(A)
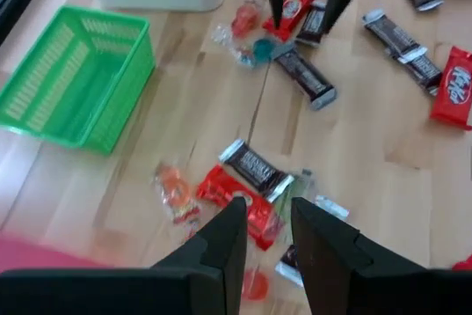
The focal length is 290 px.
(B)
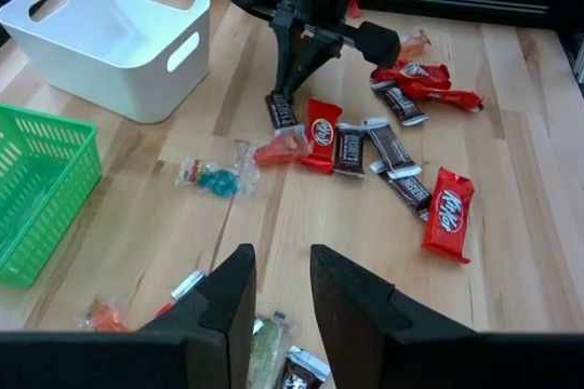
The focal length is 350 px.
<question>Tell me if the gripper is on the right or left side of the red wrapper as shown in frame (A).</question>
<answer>Left</answer>
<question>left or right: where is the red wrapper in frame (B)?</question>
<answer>Right</answer>
